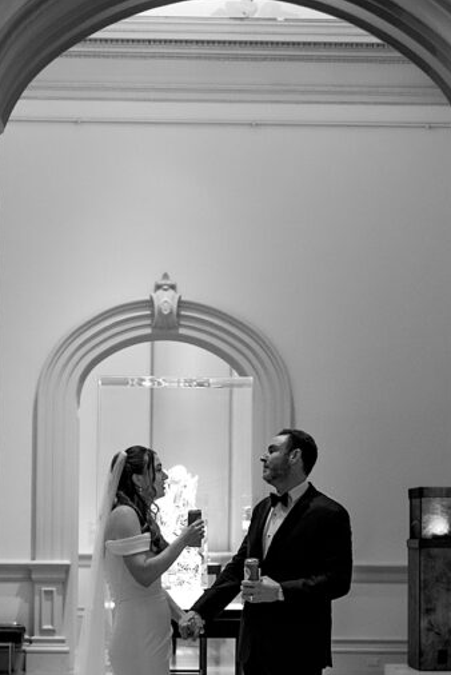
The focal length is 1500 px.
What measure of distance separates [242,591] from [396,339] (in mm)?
8136

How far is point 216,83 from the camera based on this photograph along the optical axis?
14057 millimetres

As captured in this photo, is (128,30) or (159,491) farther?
(128,30)

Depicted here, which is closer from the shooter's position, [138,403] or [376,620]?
[376,620]

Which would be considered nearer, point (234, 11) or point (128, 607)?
point (128, 607)

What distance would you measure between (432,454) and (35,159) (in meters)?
4.57

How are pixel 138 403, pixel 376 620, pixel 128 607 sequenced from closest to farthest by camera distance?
pixel 128 607
pixel 376 620
pixel 138 403

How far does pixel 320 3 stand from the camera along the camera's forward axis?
5882 millimetres

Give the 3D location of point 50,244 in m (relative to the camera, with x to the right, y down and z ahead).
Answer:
(-1.62, -0.85, 13.91)

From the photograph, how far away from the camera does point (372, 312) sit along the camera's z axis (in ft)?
45.6

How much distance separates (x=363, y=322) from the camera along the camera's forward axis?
547 inches

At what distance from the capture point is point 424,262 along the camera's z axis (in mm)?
13933

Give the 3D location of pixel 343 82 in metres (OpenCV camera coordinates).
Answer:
(1.10, -2.38, 14.05)

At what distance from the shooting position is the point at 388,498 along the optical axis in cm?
1376

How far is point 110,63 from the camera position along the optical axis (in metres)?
14.0

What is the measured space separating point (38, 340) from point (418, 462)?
368 centimetres

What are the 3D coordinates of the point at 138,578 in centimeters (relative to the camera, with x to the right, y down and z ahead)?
(-36, 99, 613)

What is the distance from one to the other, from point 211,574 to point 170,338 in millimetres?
2406

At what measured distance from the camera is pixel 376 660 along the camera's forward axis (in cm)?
1344

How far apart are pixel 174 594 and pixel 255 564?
14.1ft

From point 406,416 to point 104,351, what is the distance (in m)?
2.86

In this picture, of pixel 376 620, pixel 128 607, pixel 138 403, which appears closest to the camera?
pixel 128 607

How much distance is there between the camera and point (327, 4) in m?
5.98
